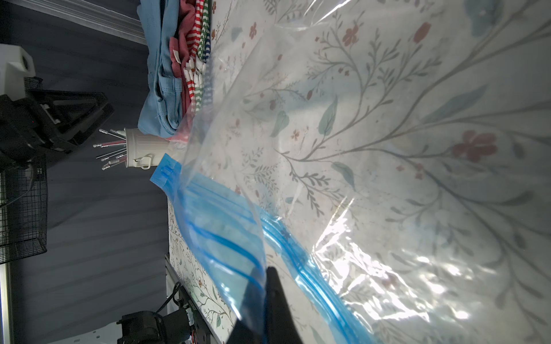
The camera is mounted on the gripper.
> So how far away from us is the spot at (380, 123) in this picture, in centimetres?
13.3 cm
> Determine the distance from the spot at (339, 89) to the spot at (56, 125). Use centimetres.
34.9 cm
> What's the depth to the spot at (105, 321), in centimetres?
60.4 cm
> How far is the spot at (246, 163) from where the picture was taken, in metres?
0.264 m
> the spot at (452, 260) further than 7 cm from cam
yes
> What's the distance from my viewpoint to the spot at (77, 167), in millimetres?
553 mm
